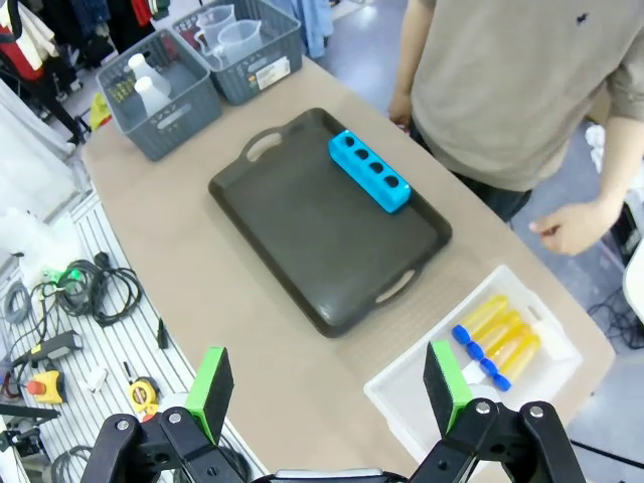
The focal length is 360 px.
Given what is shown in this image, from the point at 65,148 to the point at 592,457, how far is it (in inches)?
133.65

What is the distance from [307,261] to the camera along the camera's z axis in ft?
2.07

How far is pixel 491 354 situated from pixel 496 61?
1.502 feet

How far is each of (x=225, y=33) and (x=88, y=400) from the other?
946mm

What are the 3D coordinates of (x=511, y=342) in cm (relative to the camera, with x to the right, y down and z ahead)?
(30.2, 15.1, 51.9)

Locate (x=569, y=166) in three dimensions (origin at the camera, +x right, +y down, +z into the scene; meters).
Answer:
(1.336, -0.442, 1.640)

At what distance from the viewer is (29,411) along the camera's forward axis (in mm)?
539

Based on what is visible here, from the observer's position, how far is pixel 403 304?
23.31 inches

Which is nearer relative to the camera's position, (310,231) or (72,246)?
(310,231)

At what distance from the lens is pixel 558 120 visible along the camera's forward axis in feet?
1.59

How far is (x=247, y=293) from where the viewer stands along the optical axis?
0.63 metres

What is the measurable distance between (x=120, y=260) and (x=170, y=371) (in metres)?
0.31

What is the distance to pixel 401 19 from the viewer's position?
7.103ft

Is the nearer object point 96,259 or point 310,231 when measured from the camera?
point 310,231

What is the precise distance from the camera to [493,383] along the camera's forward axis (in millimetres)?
523

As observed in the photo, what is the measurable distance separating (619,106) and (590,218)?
0.20 meters

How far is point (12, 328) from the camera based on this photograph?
78.5cm

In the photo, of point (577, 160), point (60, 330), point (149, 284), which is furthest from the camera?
point (577, 160)

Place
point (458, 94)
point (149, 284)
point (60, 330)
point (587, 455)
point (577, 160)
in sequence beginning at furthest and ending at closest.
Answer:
point (577, 160), point (587, 455), point (60, 330), point (149, 284), point (458, 94)

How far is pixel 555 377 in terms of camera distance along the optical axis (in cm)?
47.4

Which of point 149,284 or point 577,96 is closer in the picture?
point 577,96

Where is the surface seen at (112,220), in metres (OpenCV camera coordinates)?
(-0.464, -0.060, 0.714)

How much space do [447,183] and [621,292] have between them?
1.46 meters
